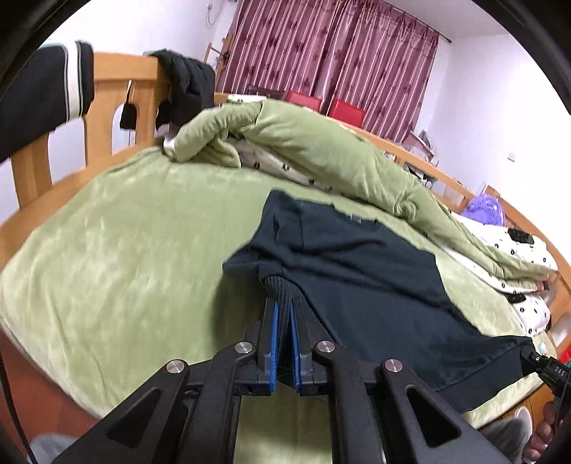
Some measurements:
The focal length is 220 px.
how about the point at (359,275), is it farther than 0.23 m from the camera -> yes
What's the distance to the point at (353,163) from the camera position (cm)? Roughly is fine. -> 69 cm
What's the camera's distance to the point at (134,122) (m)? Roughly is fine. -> 0.58 m
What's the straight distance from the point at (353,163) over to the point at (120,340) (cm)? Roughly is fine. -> 78 cm
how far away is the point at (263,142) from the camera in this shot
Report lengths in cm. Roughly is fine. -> 69 cm
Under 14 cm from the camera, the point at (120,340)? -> no
